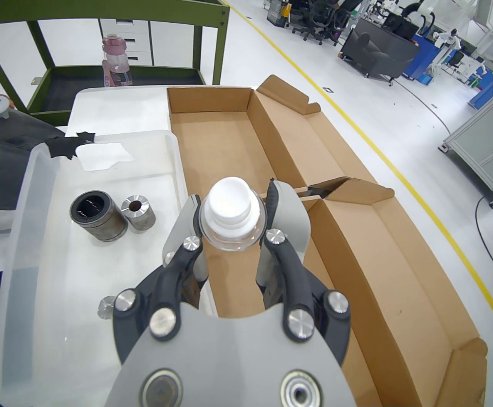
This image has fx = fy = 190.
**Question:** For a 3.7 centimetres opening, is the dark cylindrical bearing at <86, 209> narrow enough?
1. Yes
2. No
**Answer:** 2. No

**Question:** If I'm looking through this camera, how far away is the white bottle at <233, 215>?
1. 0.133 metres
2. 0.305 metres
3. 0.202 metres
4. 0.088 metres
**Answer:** 4. 0.088 metres

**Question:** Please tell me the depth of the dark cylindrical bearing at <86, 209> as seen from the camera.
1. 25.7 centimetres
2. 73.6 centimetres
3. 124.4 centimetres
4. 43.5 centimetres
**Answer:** 1. 25.7 centimetres

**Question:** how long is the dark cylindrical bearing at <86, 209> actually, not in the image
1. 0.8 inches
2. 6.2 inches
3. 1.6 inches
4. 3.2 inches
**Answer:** 4. 3.2 inches

